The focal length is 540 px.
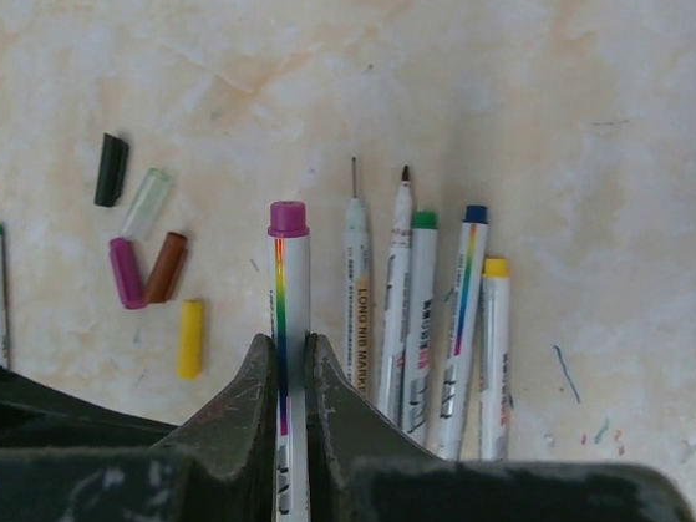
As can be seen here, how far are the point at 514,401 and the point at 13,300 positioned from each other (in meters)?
0.319

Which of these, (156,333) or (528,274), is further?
(156,333)

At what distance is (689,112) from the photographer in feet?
0.679

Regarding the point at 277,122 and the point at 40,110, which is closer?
the point at 277,122

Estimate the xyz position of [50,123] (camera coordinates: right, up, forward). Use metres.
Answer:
(-0.190, 0.087, 0.330)

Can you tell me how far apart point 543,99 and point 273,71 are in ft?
0.424

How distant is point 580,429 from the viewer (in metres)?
0.221

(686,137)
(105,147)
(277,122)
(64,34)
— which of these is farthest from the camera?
(64,34)

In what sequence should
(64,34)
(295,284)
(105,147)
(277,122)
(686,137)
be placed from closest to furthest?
(295,284) < (686,137) < (277,122) < (105,147) < (64,34)

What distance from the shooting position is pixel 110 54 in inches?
12.26

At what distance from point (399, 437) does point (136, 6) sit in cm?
31.0

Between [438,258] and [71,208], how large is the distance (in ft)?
0.755

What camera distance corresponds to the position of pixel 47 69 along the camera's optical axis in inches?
13.04

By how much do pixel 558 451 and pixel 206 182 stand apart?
0.212 meters

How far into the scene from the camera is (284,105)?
0.269 meters

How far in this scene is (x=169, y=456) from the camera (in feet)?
0.111

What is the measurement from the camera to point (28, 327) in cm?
34.1

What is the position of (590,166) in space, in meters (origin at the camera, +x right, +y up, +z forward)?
(0.095, 0.037, 0.219)

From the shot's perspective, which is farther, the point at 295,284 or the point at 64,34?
the point at 64,34

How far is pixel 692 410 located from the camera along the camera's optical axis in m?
0.207

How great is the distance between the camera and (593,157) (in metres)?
0.219

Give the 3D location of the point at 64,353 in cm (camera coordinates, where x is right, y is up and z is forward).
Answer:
(-18.1, -5.9, 32.8)

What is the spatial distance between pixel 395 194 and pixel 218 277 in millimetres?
105
